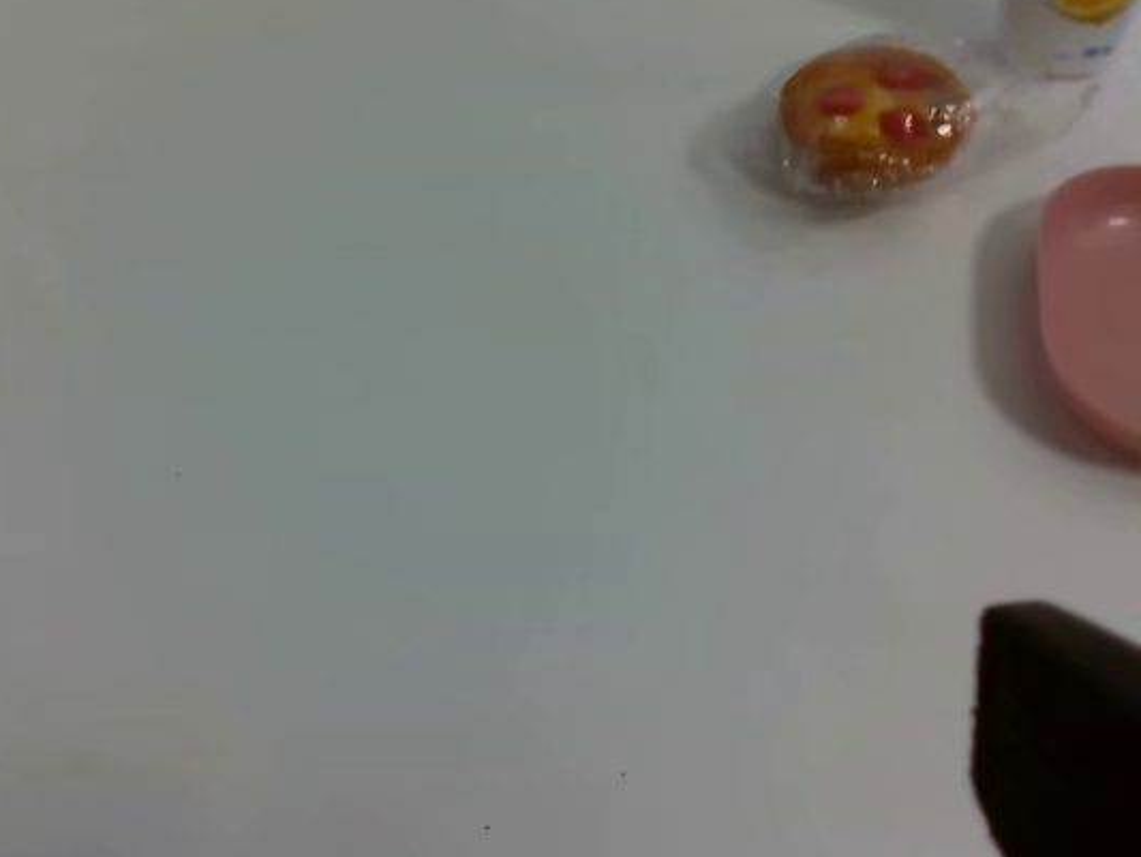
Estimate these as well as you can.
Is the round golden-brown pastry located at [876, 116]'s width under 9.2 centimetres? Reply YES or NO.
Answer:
YES.
